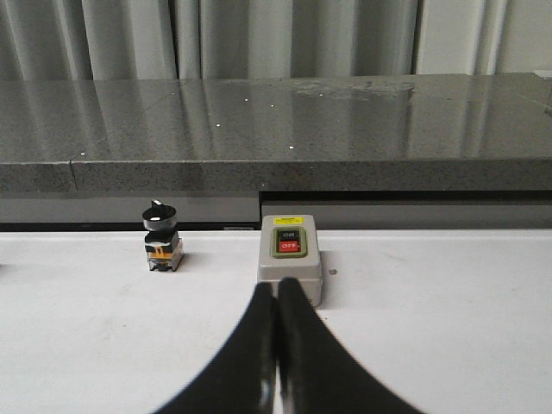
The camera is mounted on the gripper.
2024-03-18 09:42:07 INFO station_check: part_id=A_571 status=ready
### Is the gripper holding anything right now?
No, the gripper does not appear to be holding anything.

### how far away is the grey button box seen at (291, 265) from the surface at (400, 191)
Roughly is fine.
approx. 195 mm

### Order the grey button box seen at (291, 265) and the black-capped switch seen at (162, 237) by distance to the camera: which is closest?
the grey button box

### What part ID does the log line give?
The part ID is A_571.

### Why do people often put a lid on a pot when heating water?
A lid keeps heat in, so the water boils sooner.

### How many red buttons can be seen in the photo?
There is one red button.

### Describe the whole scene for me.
A white surface holds a few small objects, with a dark speckled stone-like slab running across behind it. Pale, curtain-like folds hang in the background. The dark tip of a gripper reaches in from the bottom of the view.

